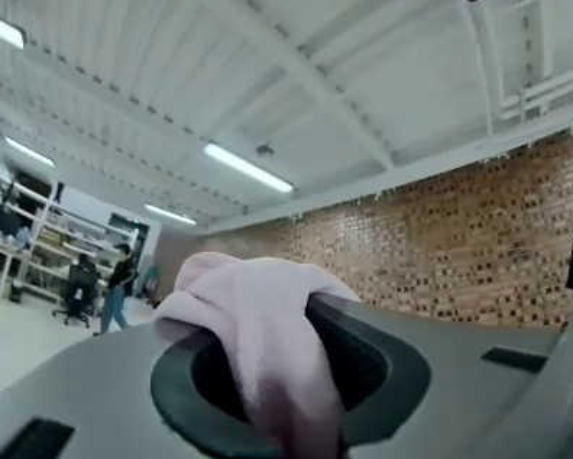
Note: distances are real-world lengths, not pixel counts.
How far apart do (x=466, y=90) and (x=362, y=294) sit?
231.2 centimetres

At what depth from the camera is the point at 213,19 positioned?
3.547 feet

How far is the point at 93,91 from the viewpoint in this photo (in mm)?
1630

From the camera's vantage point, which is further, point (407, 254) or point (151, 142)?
point (151, 142)

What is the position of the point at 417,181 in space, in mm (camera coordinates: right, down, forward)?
(1456, -477, 2160)

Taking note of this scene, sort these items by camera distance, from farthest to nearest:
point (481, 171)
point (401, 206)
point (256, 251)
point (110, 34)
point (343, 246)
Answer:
point (256, 251) → point (343, 246) → point (401, 206) → point (481, 171) → point (110, 34)

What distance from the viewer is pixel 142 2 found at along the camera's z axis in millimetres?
883

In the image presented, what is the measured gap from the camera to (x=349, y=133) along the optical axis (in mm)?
2200

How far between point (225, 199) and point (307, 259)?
241.3 cm

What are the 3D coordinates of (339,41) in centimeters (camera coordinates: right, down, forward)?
(40.2, -136.4, 119.9)

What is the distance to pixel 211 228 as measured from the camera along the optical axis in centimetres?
546.0

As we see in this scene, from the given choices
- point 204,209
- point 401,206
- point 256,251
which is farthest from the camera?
point 204,209

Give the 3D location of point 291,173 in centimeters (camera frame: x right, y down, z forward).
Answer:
(7.6, -84.4, 319.1)

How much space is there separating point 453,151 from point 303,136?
5.601 ft

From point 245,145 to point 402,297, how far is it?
2.51 meters

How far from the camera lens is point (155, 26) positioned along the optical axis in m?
1.10

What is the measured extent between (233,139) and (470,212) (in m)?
2.75

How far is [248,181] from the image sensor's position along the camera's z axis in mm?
3610

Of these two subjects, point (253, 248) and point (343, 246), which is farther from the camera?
point (253, 248)

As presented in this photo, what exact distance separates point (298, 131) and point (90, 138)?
352.8 cm

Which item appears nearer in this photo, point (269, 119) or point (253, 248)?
point (269, 119)

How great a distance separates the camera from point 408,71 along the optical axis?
1342mm

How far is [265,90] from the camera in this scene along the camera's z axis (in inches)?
68.42
